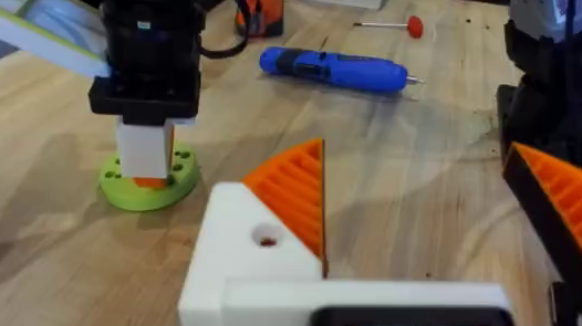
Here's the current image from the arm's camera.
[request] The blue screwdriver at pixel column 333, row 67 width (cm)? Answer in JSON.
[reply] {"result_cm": 4.5}
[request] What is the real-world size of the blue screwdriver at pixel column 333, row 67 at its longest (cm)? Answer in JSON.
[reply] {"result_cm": 20.8}
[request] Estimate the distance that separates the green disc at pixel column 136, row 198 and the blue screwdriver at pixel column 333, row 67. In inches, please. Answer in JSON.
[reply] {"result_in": 11.7}
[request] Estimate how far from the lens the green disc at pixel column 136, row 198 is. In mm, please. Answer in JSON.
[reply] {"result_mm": 357}
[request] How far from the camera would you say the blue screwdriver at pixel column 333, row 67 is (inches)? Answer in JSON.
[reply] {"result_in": 21.2}
